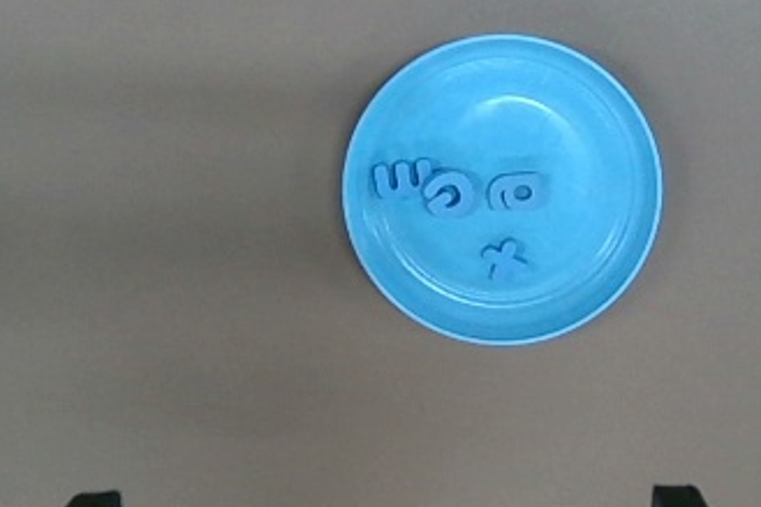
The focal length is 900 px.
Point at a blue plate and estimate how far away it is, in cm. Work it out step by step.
Pixel: (500, 163)
Edge pixels: (343, 189), (660, 189)
Size in the image = 660 - 343 = 317 px
Physical size ≈ 19.7 cm
Depth = focal length × physical size / size in the image = 900 × 19.7 / 317 = 55.9 cm
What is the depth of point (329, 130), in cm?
57.8
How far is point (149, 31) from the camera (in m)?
0.57
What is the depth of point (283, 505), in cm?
63.5
